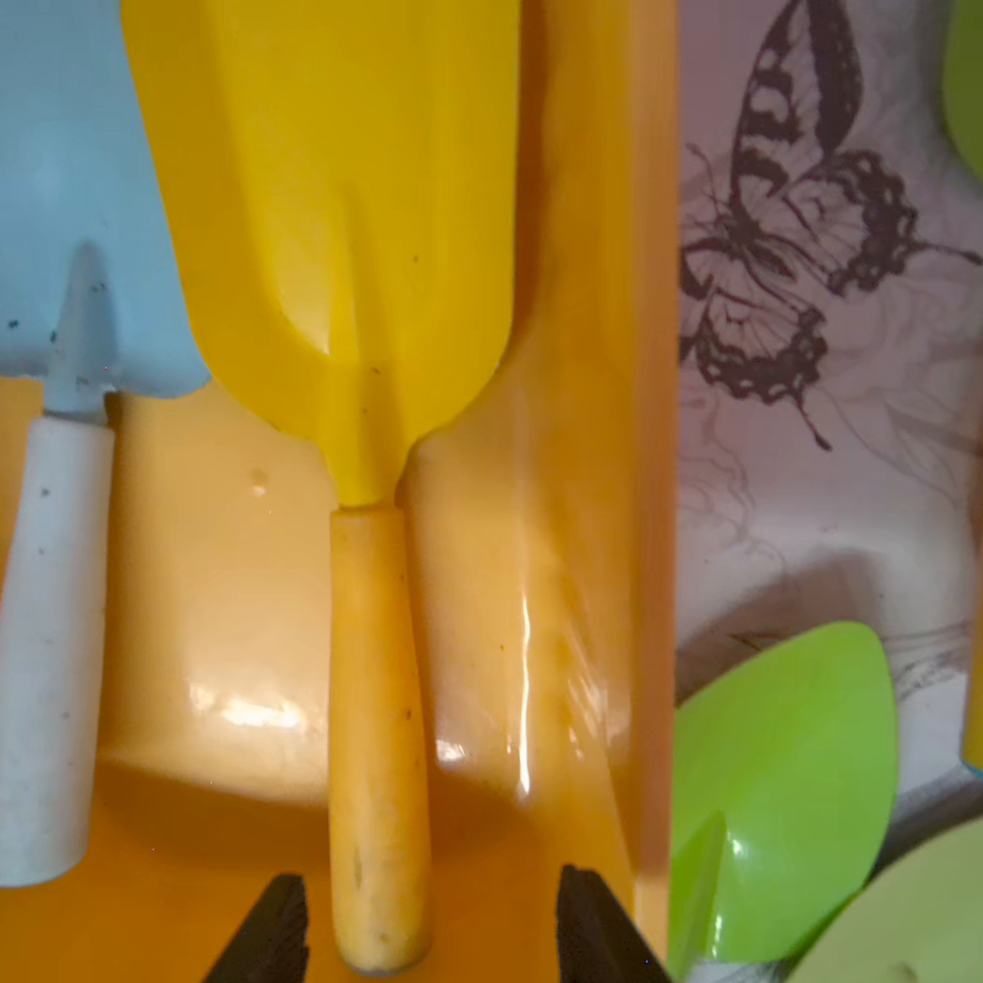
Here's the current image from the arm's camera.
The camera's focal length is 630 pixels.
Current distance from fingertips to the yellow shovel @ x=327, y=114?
4.9 in
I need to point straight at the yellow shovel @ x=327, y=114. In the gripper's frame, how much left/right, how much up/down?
left 0.8 in, up 4.0 in
